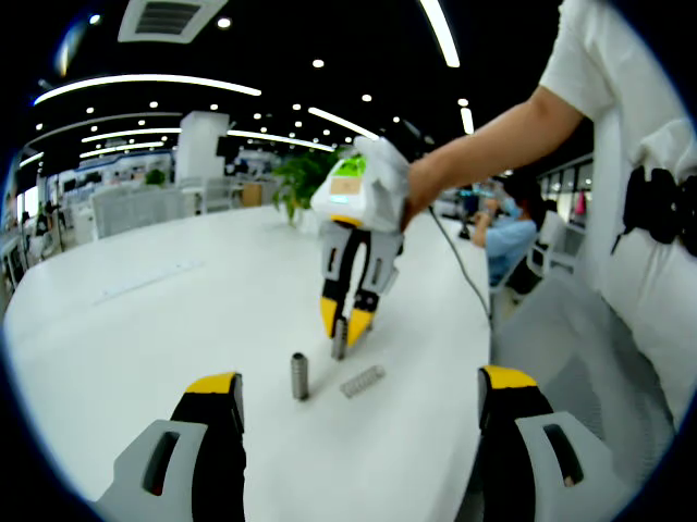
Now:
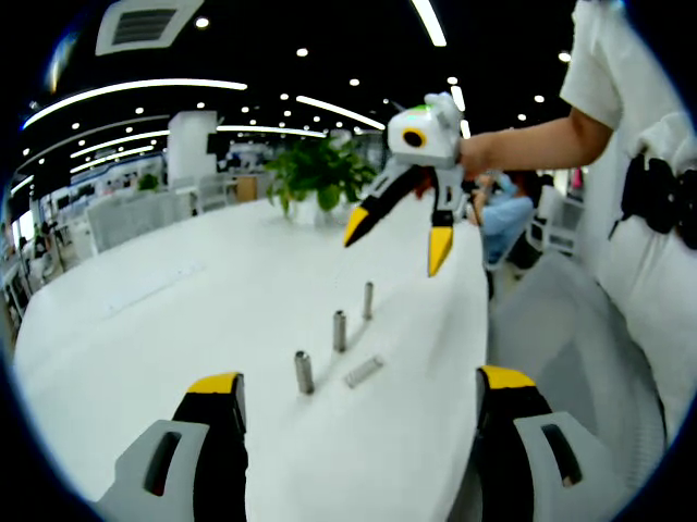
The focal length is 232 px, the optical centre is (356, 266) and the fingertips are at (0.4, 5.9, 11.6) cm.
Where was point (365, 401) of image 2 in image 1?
[363, 411]
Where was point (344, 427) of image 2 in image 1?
[341, 437]
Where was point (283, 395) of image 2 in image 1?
[279, 398]
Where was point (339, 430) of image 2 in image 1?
[335, 438]
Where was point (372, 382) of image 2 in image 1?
[372, 393]
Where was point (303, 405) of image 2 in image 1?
[299, 409]
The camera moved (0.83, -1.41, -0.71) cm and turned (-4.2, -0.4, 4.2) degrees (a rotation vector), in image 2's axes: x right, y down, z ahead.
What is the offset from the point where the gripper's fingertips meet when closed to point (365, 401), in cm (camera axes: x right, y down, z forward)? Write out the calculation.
Same point in image 1: (363, 411)
Lens distortion: too large to triangulate
Estimated depth ≈ 20.8 cm
Right of the camera ≈ 0.9 cm
Down from the camera ≈ 13.9 cm
From the fingertips = (right, down, depth) - fingertips = (0.9, 13.9, 20.8) - (0.4, 5.9, 11.6) = (0.5, 8.0, 9.2) cm
Would closing now pinch that exact spot? no
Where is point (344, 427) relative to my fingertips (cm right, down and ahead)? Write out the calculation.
Same point in image 1: (341, 437)
Lens distortion: too large to triangulate
Estimated depth ≈ 17.9 cm
Right of the camera ≈ -1.1 cm
Down from the camera ≈ 15.2 cm
From the fingertips = (right, down, depth) - fingertips = (-1.1, 15.2, 17.9) - (0.4, 5.9, 11.6) = (-1.5, 9.3, 6.3) cm
Would closing now pinch that exact spot? no
